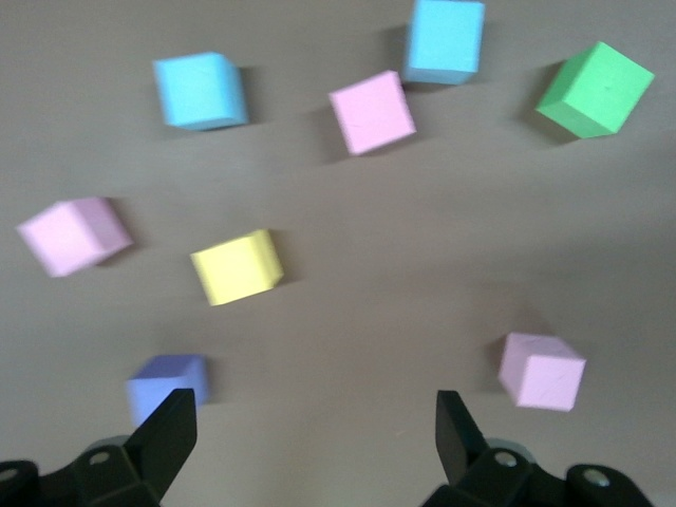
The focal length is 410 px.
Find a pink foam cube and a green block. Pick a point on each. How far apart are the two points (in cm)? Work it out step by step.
Pink foam cube: at (372, 110), depth: about 39.2 cm
Green block: at (593, 95), depth: about 38.3 cm
Offset across the image: about 20.8 cm
Depth offset = 39.2 - 38.3 = 0.9 cm
Distance = sqrt(offset across the image^2 + depth offset^2) = sqrt(20.8^2 + 0.9^2) = 20.8 cm
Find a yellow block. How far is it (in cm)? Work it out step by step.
Position in the image: (240, 268)
Edges: (228, 241), (248, 295)
Apparent size = sqrt((248 - 228)^2 + (295 - 241)^2) = 58 px
Actual size: about 6.1 cm
Depth = focal length * actual size / apparent size = 410 * 6.1 / 58 = 43.1 cm
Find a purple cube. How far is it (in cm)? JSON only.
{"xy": [165, 374], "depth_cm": 47.0}
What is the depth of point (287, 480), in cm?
55.2
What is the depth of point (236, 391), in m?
0.526
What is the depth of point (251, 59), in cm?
44.2
